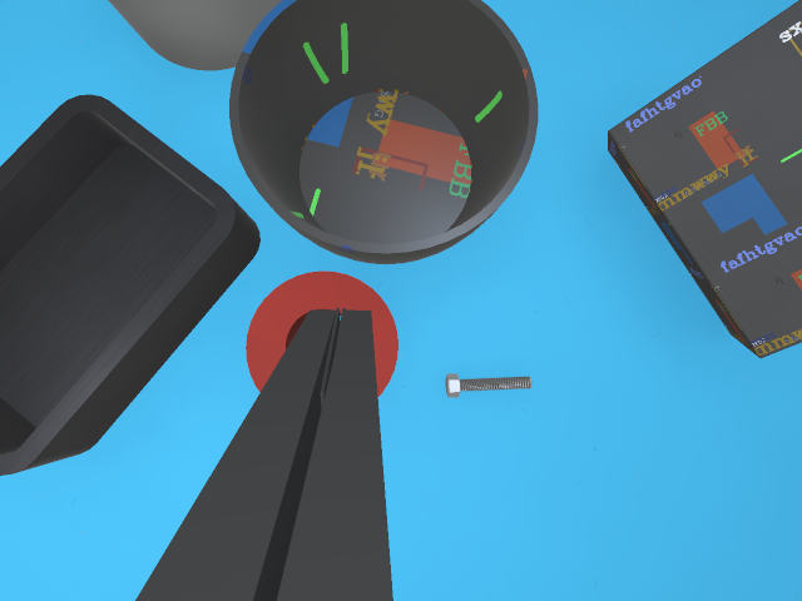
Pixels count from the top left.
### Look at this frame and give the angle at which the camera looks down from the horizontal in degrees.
approx. 82°

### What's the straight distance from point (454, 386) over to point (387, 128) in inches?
approx. 5.2 inches

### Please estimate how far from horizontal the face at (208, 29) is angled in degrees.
approx. 86°

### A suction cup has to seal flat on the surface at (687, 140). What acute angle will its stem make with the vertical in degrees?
approx. 31°

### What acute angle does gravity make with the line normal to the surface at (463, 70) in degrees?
approx. 79°

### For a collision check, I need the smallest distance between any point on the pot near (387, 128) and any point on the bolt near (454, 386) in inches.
approx. 2.2 inches

